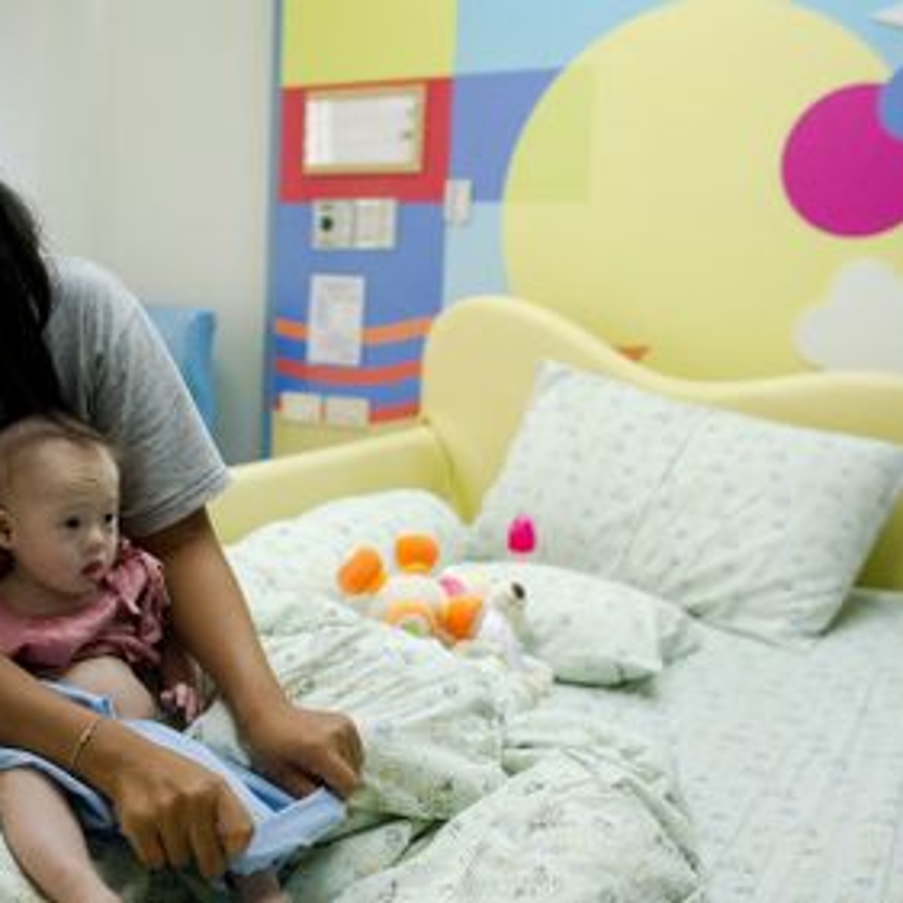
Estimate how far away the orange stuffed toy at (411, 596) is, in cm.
169.4
